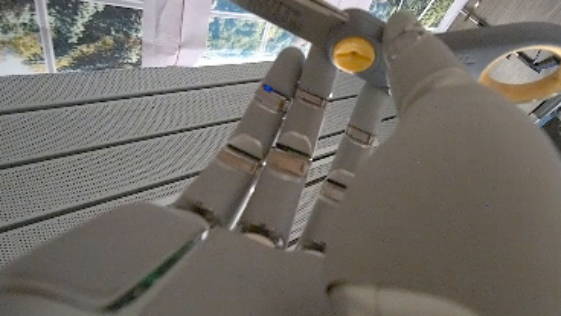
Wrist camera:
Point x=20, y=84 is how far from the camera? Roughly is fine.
145cm
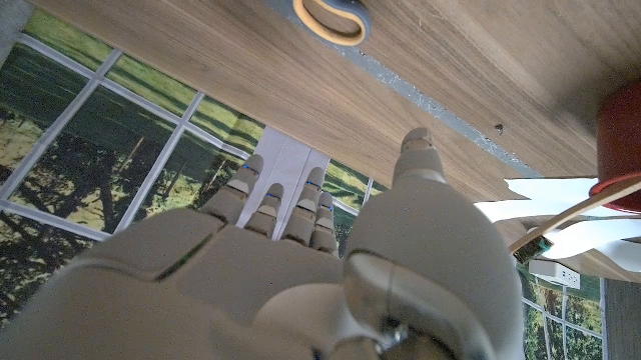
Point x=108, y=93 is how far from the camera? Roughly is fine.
35cm
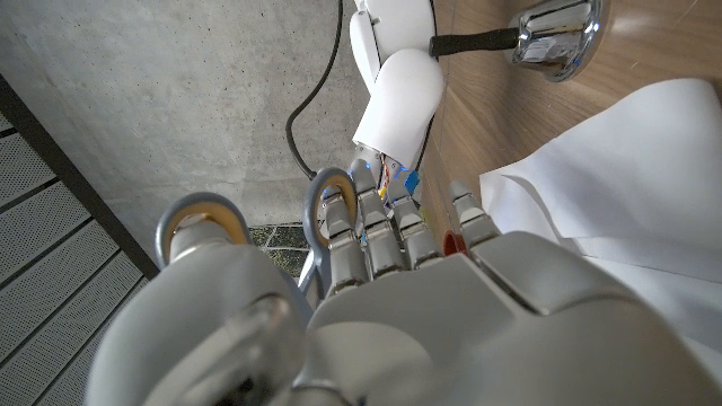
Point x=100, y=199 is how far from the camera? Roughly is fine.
122cm
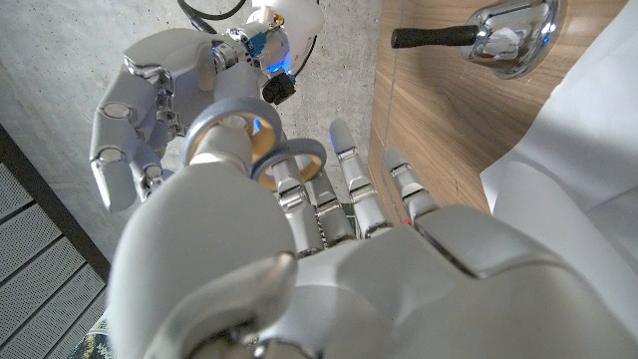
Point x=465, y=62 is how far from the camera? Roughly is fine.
30cm
